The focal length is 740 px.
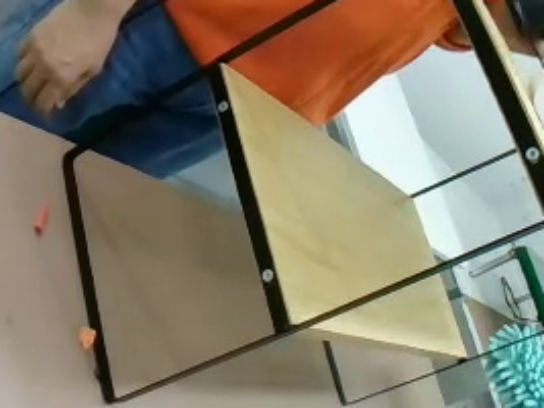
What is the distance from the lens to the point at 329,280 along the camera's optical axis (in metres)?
0.52

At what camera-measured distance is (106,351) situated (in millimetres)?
536

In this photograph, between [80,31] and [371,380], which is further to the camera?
[371,380]

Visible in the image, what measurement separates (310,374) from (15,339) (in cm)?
41.4

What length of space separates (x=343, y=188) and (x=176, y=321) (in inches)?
7.26

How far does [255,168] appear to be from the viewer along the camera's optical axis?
49.5 centimetres

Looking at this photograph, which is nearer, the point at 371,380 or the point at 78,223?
the point at 78,223

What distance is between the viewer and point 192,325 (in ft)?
2.12

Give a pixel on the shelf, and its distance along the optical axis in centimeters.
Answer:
(335, 202), 60.6 centimeters

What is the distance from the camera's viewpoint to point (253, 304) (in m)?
0.76

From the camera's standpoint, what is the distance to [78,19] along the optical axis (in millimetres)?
662

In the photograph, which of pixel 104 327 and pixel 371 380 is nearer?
pixel 104 327

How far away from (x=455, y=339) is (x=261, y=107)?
364 mm

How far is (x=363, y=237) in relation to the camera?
0.63 metres

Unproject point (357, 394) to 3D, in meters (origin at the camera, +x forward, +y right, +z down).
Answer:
(0.886, 0.106, 0.234)

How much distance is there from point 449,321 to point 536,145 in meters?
0.42

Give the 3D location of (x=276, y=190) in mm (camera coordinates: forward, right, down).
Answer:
(511, 3, -9)

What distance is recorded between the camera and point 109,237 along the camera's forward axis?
600 mm
